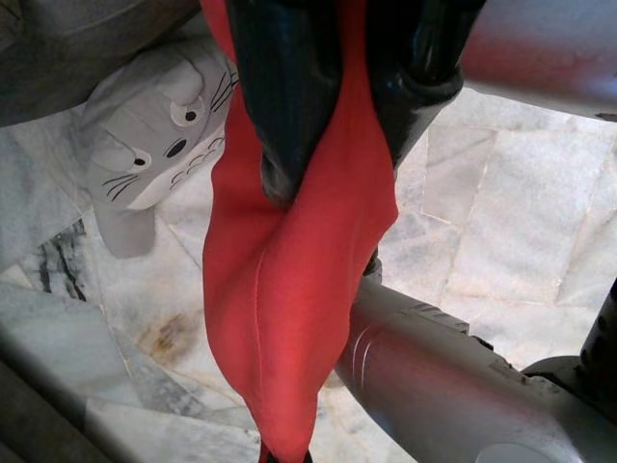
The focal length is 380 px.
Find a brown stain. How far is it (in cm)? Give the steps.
Location: (170, 340)
Endpoints: (160, 324), (187, 351)
Apparent size = sqrt((187 - 160)**2 + (351 - 324)**2) = 38 px
True size ~ 9.4 cm
Depth = focal length * true size / apparent size = 380 * 9.4 / 38 = 94.0 cm
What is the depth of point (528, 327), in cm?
91.4
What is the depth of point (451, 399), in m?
0.228
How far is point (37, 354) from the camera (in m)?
0.923
